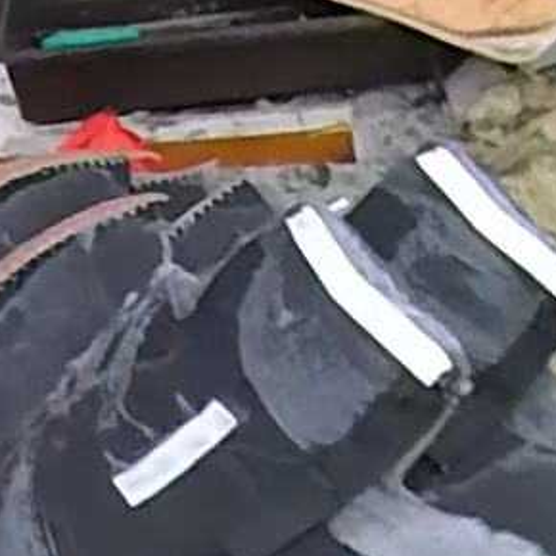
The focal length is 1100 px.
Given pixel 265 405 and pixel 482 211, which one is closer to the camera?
pixel 265 405

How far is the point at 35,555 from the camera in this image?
14.09 inches

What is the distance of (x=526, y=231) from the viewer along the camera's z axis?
1.433 feet

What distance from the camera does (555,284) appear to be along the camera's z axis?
42.7 centimetres

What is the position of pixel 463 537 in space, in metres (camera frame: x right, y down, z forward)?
(0.060, 0.084, 0.369)

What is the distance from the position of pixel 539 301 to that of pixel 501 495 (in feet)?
0.250

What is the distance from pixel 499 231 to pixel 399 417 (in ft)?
0.334

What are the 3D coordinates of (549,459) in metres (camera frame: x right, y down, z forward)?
(0.100, 0.066, 0.417)

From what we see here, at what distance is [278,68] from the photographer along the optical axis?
640mm

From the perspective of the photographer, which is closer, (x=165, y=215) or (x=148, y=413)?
(x=148, y=413)

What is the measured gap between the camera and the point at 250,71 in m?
0.638

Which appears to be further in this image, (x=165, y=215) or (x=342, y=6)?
(x=342, y=6)

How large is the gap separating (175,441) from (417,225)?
0.130 m

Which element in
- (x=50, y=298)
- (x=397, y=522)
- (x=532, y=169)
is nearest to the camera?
(x=397, y=522)

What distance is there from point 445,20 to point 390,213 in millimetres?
213

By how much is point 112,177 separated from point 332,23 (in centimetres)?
18.0

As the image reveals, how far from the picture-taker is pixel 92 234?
43.9 centimetres

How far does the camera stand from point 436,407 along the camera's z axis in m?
0.373

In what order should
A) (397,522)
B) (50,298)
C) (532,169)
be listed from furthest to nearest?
(532,169)
(50,298)
(397,522)

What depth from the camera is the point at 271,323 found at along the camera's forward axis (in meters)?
0.392

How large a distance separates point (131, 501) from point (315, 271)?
0.100 metres

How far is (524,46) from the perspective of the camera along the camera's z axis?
0.576 m

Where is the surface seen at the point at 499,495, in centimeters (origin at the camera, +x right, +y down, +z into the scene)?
(7.8, 7.6, 40.1)
